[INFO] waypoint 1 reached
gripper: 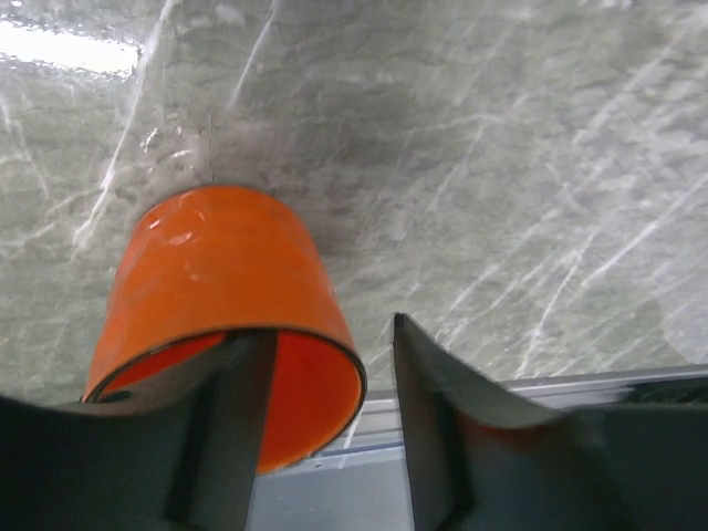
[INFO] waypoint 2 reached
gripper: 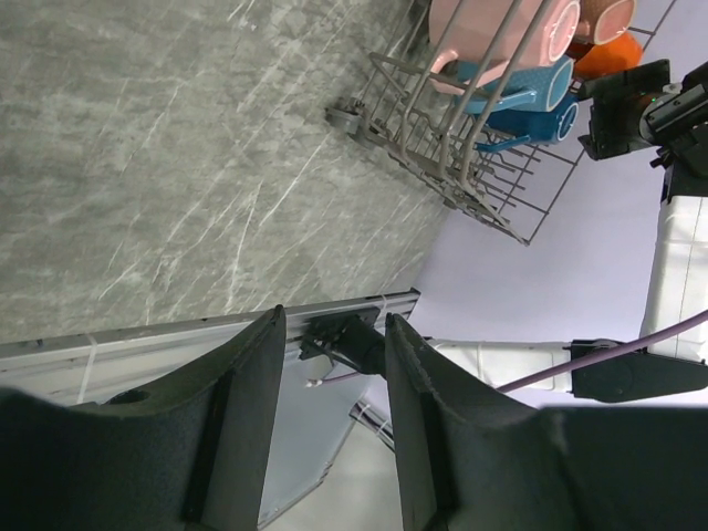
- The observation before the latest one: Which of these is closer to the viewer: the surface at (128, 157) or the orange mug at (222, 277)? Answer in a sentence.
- When the surface at (128, 157) and the orange mug at (222, 277) are compared by distance to the camera, the closer is the orange mug at (222, 277).
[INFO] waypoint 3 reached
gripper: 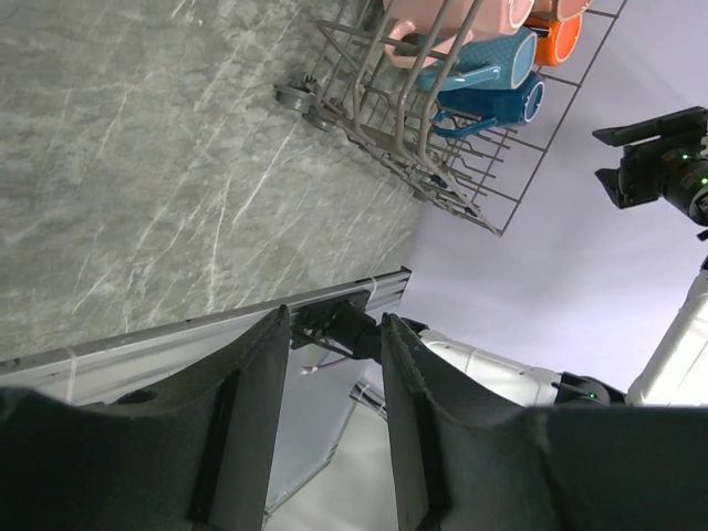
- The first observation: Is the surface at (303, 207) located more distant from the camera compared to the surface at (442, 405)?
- Yes
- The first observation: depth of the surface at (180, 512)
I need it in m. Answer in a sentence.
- The depth of the surface at (180, 512) is 0.074 metres.
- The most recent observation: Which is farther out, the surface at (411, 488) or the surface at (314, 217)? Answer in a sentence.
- Of the surface at (411, 488) and the surface at (314, 217), the one with the larger depth is the surface at (314, 217).
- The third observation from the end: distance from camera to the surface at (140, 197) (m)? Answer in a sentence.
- The estimated depth of the surface at (140, 197) from the camera is 0.174 metres.
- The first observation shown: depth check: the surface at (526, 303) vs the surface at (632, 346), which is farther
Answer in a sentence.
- Measured from the camera, the farther of the surface at (526, 303) and the surface at (632, 346) is the surface at (632, 346).
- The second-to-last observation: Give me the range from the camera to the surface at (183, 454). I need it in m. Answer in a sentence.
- The distance from the camera to the surface at (183, 454) comes out to 0.061 metres.
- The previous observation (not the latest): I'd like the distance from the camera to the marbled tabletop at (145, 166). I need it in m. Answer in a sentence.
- The distance from the camera to the marbled tabletop at (145, 166) is 0.298 metres.
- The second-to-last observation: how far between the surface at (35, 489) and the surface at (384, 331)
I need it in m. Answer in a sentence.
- The real-world distance between the surface at (35, 489) and the surface at (384, 331) is approximately 0.825 metres.
